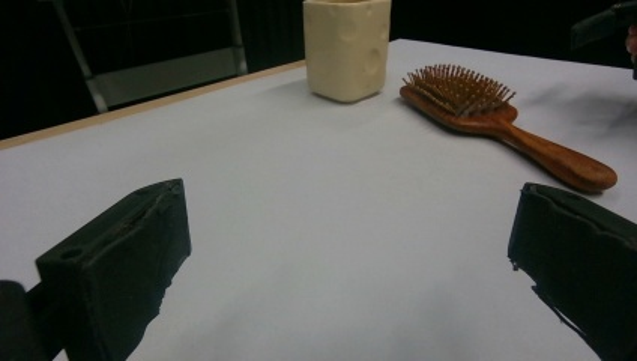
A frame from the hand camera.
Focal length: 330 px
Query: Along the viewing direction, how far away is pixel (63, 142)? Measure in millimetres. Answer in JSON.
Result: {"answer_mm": 348}
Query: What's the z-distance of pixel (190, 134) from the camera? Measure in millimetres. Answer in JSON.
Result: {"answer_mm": 350}
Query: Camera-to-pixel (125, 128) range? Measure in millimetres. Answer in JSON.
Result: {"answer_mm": 370}
